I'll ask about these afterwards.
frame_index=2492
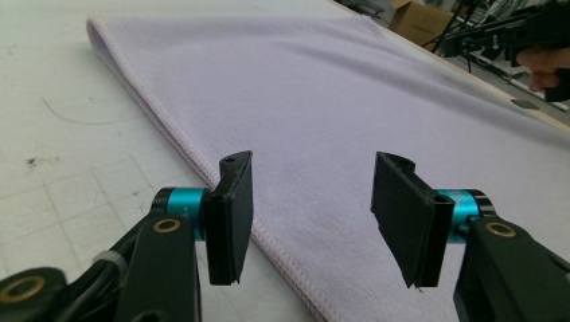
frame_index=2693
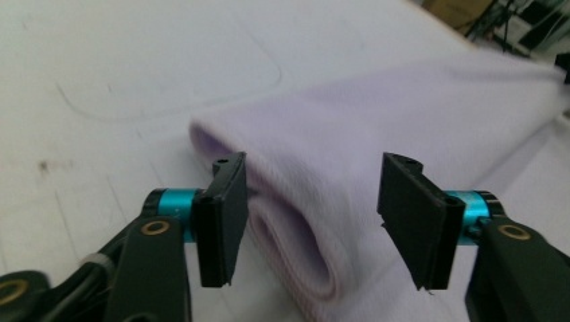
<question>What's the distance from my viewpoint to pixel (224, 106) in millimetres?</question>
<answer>186</answer>
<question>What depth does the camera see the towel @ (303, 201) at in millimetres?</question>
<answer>113</answer>
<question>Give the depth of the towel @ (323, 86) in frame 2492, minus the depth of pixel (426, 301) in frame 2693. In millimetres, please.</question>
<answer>137</answer>
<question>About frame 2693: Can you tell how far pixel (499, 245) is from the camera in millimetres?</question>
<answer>62</answer>
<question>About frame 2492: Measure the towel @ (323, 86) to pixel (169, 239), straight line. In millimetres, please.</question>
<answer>242</answer>
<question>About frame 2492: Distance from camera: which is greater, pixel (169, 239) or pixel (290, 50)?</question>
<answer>pixel (290, 50)</answer>
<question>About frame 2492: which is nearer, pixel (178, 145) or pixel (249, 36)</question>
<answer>pixel (178, 145)</answer>
